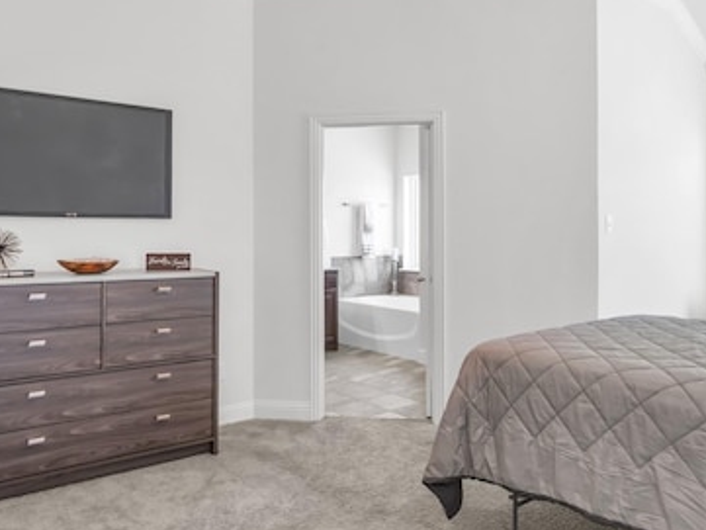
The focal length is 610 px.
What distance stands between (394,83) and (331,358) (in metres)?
2.98

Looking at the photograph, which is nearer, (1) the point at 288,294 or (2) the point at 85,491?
(2) the point at 85,491

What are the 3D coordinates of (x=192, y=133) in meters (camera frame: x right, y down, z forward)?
(-1.00, -0.82, 3.75)

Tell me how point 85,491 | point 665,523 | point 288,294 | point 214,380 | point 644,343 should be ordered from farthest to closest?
1. point 288,294
2. point 214,380
3. point 85,491
4. point 644,343
5. point 665,523

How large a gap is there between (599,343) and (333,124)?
230 cm

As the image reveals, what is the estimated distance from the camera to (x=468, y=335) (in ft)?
13.0

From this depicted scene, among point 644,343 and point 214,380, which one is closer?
point 644,343

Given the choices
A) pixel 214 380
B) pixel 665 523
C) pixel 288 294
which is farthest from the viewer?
pixel 288 294

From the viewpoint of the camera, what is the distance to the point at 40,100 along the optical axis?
10.3ft

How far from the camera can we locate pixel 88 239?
133 inches

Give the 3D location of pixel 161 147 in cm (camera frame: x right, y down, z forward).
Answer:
(-114, -70, 359)

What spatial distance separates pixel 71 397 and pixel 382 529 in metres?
1.57

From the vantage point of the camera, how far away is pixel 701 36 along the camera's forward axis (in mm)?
4599

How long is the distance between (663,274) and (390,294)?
330 cm

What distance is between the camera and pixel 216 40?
12.5ft

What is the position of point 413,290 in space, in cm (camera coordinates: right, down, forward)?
(69, 28, 714)

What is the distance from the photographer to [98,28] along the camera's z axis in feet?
11.0

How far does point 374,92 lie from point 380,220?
3.49 m

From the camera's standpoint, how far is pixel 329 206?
691cm

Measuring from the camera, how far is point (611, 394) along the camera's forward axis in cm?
195

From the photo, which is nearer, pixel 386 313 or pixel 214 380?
pixel 214 380

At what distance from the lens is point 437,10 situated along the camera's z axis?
3.86 meters

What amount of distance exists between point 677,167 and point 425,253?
2.03 meters
